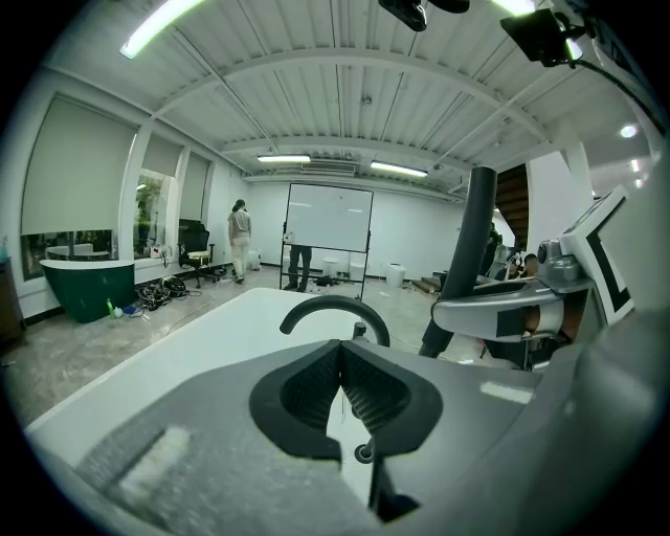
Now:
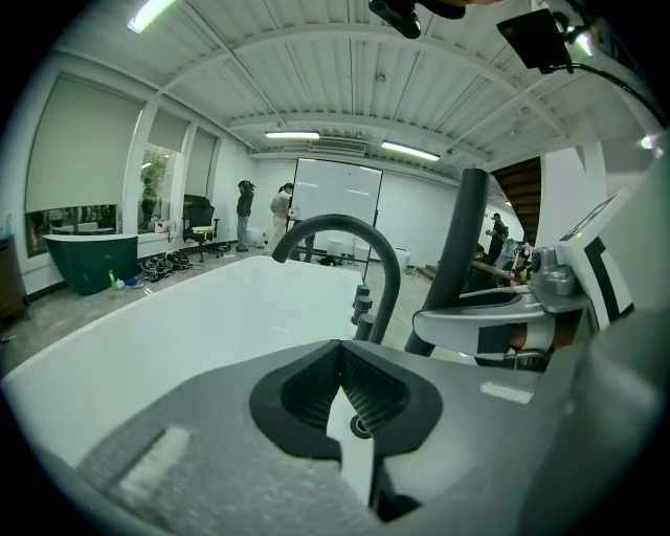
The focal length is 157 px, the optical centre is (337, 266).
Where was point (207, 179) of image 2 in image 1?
[202, 203]
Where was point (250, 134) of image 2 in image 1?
[243, 158]
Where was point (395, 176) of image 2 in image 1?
[385, 193]
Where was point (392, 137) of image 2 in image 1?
[380, 157]
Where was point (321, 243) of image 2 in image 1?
[317, 263]
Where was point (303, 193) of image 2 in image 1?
[296, 213]
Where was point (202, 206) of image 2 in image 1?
[197, 231]
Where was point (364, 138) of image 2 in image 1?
[354, 159]
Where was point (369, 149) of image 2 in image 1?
[358, 168]
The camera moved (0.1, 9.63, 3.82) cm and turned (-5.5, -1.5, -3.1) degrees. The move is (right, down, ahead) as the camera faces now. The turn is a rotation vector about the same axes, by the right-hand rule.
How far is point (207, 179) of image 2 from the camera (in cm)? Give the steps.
In image 1: (202, 203)
Lens distortion: too large to triangulate
Estimated depth ≈ 261.5 cm
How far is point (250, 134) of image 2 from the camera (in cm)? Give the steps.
In image 1: (243, 158)
Lens distortion: too large to triangulate
Estimated depth ≈ 280.1 cm
